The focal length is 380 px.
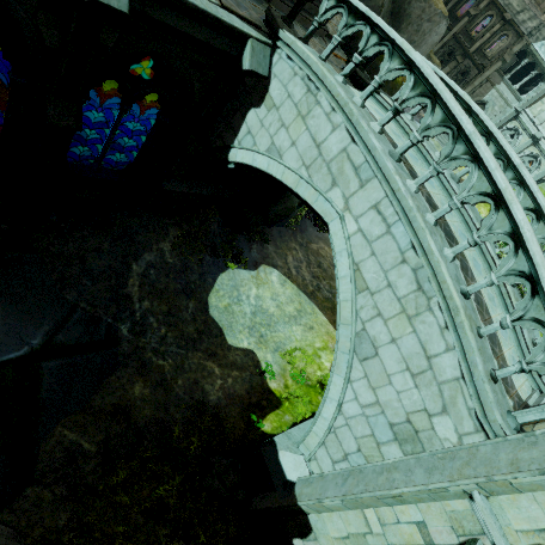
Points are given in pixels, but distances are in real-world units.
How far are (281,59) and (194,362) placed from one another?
776cm

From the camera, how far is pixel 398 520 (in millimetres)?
6727

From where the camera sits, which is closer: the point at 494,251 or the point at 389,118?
the point at 389,118

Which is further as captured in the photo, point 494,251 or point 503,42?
point 503,42

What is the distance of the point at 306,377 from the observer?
12.2m

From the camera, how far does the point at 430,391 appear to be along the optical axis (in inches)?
259

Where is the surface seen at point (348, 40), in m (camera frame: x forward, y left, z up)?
(11.91, -2.17, 6.73)

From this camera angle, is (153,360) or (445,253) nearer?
(445,253)

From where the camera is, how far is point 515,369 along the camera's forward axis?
232 inches

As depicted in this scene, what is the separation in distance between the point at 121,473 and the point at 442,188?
9.64 metres

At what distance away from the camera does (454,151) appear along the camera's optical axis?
6.49m

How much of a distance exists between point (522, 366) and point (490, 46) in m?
41.1

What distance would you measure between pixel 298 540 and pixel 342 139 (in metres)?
8.72

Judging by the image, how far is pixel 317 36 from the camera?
1107cm

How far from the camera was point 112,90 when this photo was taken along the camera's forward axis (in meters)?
25.8

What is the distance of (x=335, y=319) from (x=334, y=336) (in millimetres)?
919

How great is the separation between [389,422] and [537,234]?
5.03 m

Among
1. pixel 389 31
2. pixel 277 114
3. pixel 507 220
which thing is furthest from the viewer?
pixel 277 114

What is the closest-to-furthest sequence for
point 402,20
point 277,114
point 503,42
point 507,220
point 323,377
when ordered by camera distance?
point 507,220, point 277,114, point 323,377, point 402,20, point 503,42

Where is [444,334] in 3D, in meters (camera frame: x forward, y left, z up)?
(6.42, -2.80, -1.05)

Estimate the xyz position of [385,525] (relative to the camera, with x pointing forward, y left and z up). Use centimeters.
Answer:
(690, -208, -472)

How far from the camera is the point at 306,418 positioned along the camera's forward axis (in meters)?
11.0

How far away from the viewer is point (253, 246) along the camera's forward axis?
1466cm
